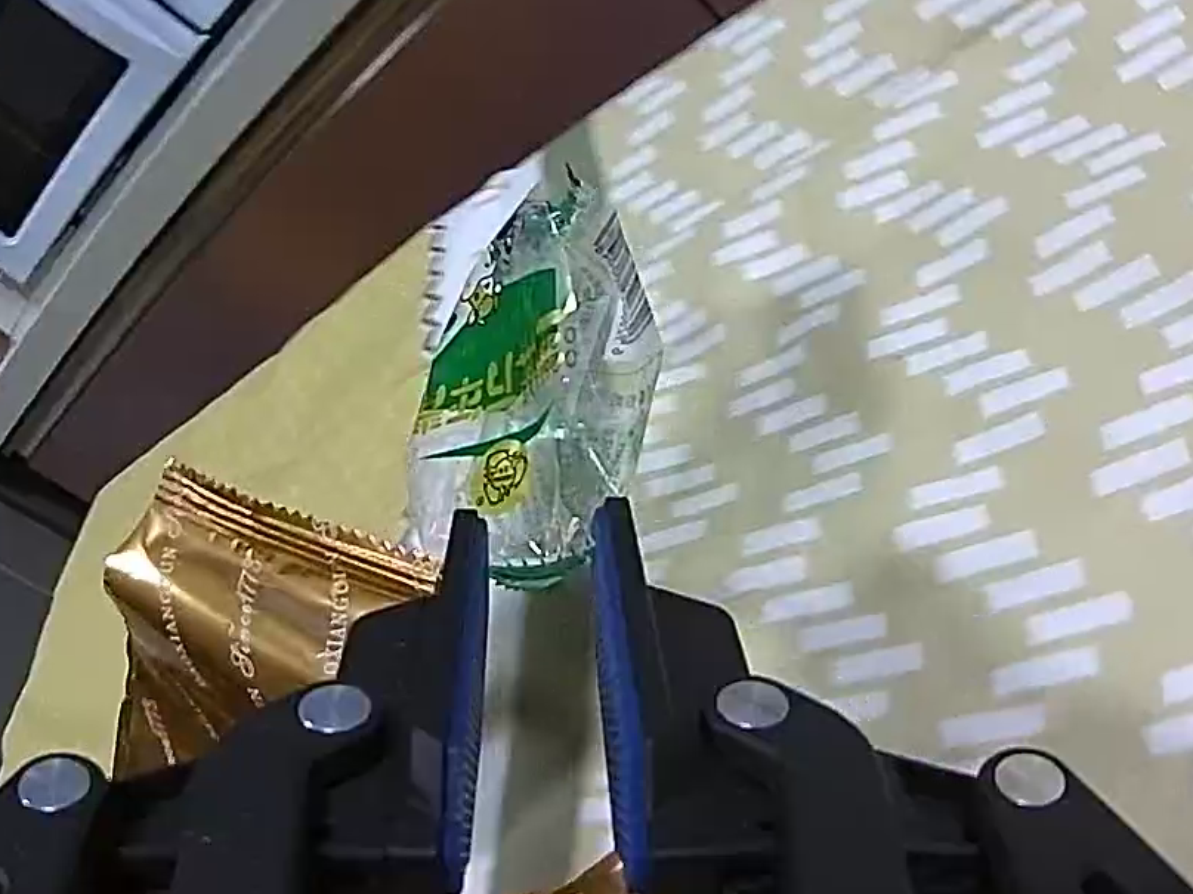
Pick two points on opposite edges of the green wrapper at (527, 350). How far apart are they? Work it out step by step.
Actual size: about 3.6 cm
Edge pixels: (442, 329), (654, 382)
Apparent size = sqrt((654 - 442)^2 + (382 - 329)^2) = 219 px
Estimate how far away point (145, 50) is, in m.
0.738
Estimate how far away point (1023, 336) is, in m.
0.141
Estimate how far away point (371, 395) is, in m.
0.306
